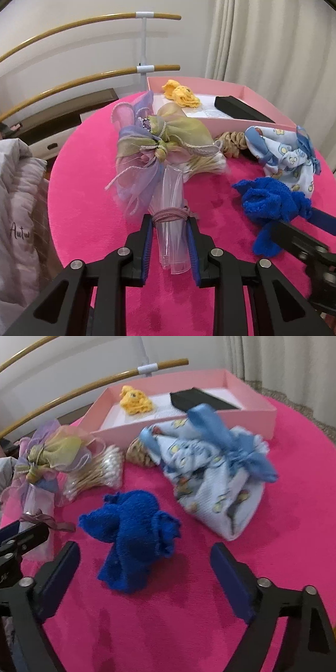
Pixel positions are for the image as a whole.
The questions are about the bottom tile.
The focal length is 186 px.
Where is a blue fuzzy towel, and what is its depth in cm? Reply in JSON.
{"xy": [133, 529], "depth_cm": 11.5}
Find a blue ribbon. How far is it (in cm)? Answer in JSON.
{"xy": [256, 465], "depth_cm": 11.5}
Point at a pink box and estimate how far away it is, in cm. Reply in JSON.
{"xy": [245, 418], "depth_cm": 18.5}
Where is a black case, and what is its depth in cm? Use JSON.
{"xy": [203, 399], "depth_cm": 25.6}
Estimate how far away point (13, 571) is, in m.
0.088
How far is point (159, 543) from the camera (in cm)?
11.0
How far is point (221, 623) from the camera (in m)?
0.100
